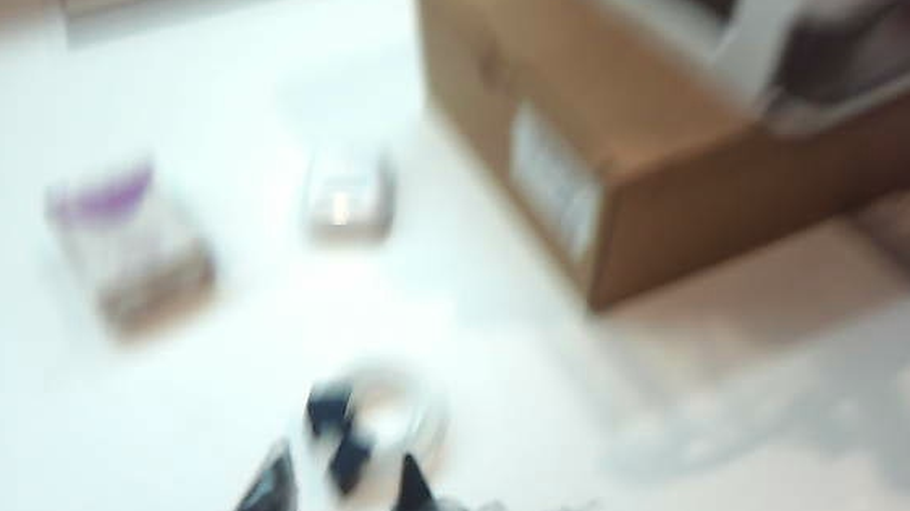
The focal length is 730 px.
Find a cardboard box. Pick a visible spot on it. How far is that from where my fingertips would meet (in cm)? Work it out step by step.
Where the fingertips would meet: at (347, 482), depth ≈ 9.5 cm
Cardboard box: at (648, 181), depth ≈ 27.3 cm
Forward = object depth − fingertip depth = 27.3 − 9.5 = 17.8 cm
Right of the fingertips ≈ 9.4 cm
Down from the fingertips ≈ -4.0 cm
Total distance = √(forward² + right² + down²) = √(17.8² + 9.4² + (-4.0)²) = 20.5 cm
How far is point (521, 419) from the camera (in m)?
0.292
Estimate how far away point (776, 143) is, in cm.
29.1
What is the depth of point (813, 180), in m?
0.322
